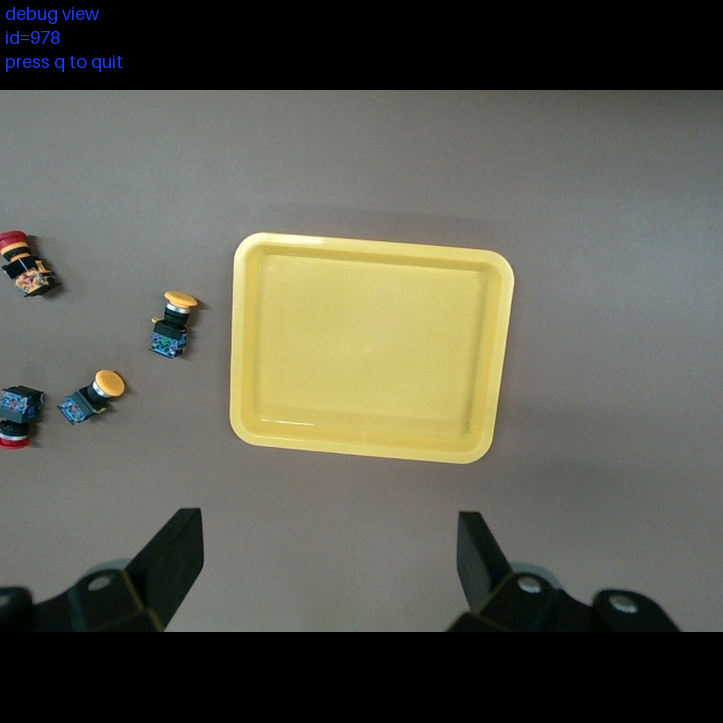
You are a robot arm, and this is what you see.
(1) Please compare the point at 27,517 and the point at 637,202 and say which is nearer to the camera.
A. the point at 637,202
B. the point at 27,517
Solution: A
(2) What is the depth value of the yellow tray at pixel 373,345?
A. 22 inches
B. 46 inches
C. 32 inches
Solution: A
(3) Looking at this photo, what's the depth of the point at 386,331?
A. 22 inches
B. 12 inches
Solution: A
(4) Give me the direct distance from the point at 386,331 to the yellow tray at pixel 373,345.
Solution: 1 inch.
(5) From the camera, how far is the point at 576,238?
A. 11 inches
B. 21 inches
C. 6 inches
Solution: B
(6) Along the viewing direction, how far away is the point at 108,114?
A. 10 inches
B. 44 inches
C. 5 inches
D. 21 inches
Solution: D
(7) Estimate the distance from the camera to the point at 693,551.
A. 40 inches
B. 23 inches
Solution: B
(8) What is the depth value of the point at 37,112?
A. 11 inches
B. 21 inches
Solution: B
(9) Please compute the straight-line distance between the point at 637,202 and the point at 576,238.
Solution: 3 inches.
